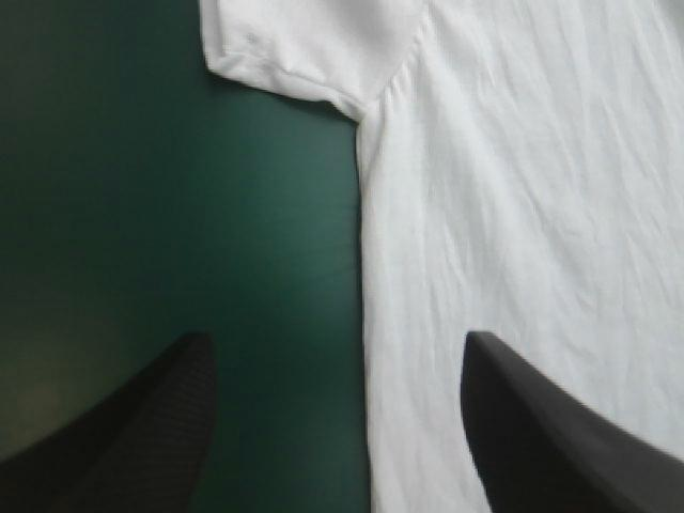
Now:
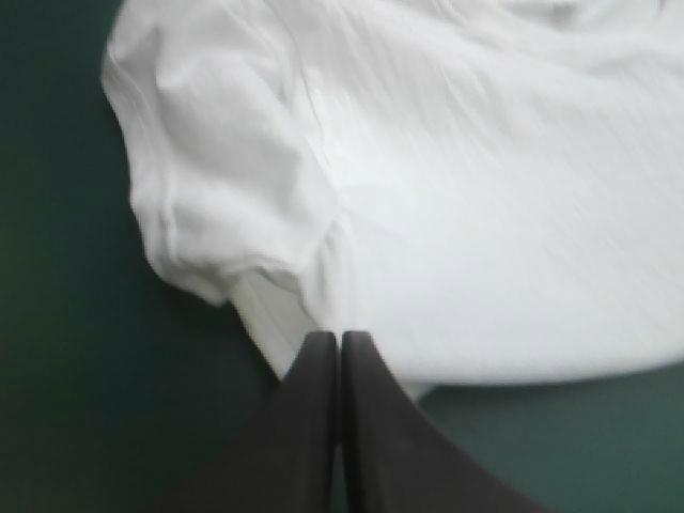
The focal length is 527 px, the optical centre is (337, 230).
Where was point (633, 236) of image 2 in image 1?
out of view
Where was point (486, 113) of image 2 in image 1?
out of view
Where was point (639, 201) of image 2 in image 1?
out of view
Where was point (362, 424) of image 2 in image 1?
on the gripper
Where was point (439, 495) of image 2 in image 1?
on the gripper
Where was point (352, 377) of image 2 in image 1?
on the gripper
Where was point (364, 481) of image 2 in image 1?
on the gripper
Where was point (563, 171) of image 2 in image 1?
out of view
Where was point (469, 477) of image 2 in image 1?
on the gripper
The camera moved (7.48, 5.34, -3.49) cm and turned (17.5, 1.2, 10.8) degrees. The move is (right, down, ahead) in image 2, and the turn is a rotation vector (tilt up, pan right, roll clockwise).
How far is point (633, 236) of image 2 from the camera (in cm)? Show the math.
Same point in image 1: out of view, so can't triangulate
Depth ≈ 24.5 cm
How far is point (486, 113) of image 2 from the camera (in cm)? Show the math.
Same point in image 1: out of view, so can't triangulate
Depth ≈ 26.8 cm
